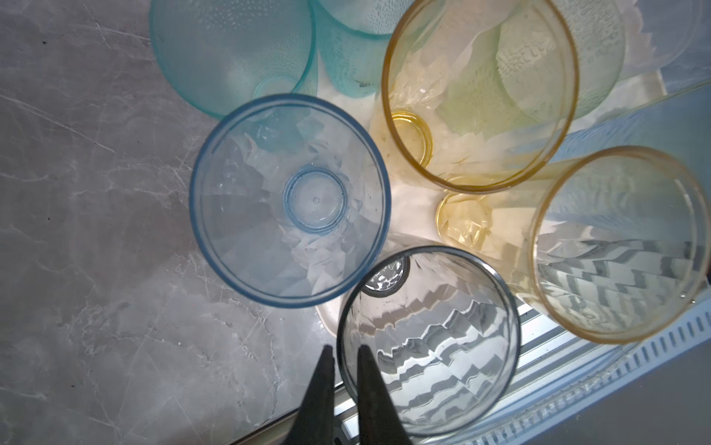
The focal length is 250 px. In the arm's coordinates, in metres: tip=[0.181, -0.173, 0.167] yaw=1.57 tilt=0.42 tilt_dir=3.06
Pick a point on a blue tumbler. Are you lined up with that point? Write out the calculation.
Blue tumbler: at (246, 215)
Spot straight below the gripper: (343, 339)
Offset right in the picture ≈ -0.041 m
Offset up in the picture ≈ 0.052 m
Picture right, in the arm's axes = (cos(yaw), sin(yaw)) = (cos(1.57), sin(1.57)) = (0.001, 1.000)
Picture up, in the arm's axes = (-sin(yaw), cos(yaw)) = (-1.000, 0.001)
Move = offset right × picture right + offset up × picture up = -0.041 × (0.001, 1.000) + 0.052 × (-1.000, 0.001) = (-0.052, -0.041) m
Goal = tip + move = (0.181, -0.173) + (-0.052, -0.041) = (0.129, -0.214) m
Distance to move = √((-0.052)² + (-0.041)²) = 0.066 m
Lined up (within 0.02 m)? 0.066 ≥ 0.02, so no
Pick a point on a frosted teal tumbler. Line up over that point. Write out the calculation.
Frosted teal tumbler: at (230, 50)
Spot straight below the gripper: (343, 339)
Offset right in the picture ≈ -0.054 m
Offset up in the picture ≈ 0.126 m
Picture right, in the arm's axes = (cos(yaw), sin(yaw)) = (cos(1.57), sin(1.57)) = (0.001, 1.000)
Picture up, in the arm's axes = (-sin(yaw), cos(yaw)) = (-1.000, 0.001)
Move = offset right × picture right + offset up × picture up = -0.054 × (0.001, 1.000) + 0.126 × (-1.000, 0.001) = (-0.126, -0.054) m
Goal = tip + move = (0.181, -0.173) + (-0.126, -0.054) = (0.055, -0.227) m
Distance to move = √((-0.126)² + (-0.054)²) = 0.137 m
Lined up before moving (within 0.02 m)? 0.137 ≥ 0.02, so no
